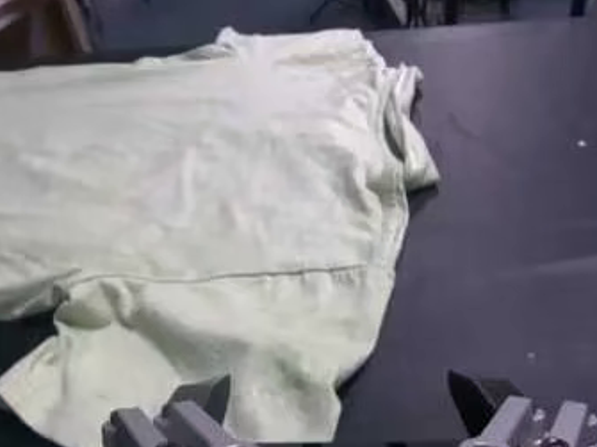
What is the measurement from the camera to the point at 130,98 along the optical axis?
59.9cm

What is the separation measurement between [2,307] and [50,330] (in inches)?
1.39

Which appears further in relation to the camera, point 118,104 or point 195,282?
point 118,104

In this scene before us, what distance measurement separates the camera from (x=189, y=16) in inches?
149.38

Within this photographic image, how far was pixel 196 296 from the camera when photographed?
33.5 cm

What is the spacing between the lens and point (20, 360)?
317 mm

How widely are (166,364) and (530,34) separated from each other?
528mm

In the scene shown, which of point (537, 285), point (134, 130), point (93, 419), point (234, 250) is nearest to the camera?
point (93, 419)

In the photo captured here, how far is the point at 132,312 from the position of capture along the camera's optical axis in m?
0.328

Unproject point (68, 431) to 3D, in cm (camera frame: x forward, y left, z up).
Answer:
(26.7, 10.6, -9.6)

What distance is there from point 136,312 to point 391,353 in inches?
5.59

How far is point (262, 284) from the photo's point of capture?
0.346 meters

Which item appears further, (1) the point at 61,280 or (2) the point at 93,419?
(1) the point at 61,280

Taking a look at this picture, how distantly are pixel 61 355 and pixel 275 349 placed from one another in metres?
0.114

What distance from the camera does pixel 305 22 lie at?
134.15 inches

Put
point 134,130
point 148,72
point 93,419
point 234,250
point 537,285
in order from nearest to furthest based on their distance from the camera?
point 93,419 → point 537,285 → point 234,250 → point 134,130 → point 148,72

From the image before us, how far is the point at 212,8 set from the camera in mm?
3885

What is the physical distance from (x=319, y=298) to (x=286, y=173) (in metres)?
0.140

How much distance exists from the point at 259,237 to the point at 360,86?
9.18 inches

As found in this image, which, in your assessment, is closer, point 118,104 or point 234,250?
point 234,250

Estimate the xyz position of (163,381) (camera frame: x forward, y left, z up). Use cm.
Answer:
(29.4, 6.8, -8.0)

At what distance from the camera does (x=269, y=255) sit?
36.8 centimetres

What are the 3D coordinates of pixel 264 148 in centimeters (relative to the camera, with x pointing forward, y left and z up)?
(47.8, 2.7, 6.0)
